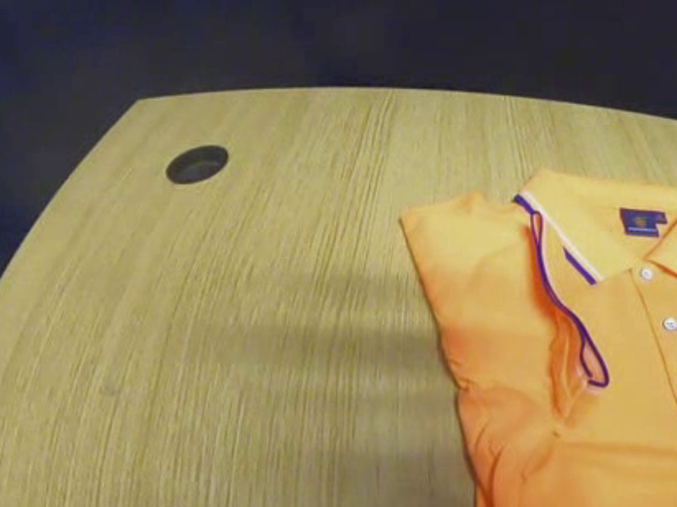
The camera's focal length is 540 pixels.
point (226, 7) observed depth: 46.0 cm
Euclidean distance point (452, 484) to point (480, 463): 2.0 cm
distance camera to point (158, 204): 43.8 cm
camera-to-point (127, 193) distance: 45.8 cm
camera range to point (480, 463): 23.8 cm
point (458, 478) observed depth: 24.2 cm
